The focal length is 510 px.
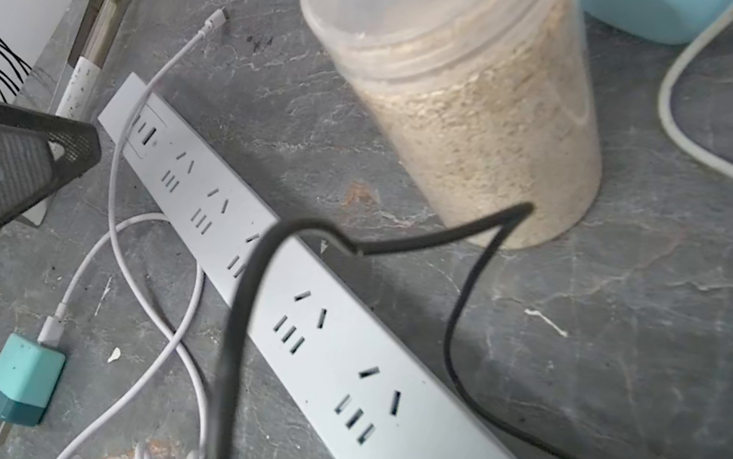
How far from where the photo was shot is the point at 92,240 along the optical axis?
1.081 feet

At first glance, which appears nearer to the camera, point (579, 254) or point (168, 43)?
point (579, 254)

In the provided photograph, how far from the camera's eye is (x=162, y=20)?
42.2 cm

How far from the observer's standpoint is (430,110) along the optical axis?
14.6 cm

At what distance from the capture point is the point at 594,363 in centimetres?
19.7

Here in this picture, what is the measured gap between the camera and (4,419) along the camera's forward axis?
0.283 meters

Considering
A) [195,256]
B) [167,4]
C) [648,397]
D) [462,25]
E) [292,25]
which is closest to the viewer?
[462,25]

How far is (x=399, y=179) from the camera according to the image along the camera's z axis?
0.875ft

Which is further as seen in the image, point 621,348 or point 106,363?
point 106,363

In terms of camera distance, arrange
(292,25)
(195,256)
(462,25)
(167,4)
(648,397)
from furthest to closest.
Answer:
1. (167,4)
2. (292,25)
3. (195,256)
4. (648,397)
5. (462,25)

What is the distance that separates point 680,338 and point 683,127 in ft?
0.235

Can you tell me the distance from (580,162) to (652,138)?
0.048 metres

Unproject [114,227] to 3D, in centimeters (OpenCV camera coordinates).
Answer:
(-16.6, -0.1, 30.7)

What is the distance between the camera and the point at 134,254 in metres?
0.300

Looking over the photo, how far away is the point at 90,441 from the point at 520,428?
0.222 m

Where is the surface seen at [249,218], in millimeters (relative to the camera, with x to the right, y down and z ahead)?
(-61, -5, 249)

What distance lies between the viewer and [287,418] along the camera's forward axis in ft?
0.722

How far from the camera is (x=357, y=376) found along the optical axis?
18.8cm

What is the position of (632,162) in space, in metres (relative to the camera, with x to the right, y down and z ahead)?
(0.095, -0.024, 0.215)

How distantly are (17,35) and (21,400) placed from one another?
0.513 m

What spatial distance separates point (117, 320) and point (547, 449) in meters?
0.236

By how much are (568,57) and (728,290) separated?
9.4 centimetres

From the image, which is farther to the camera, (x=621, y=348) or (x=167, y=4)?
(x=167, y=4)
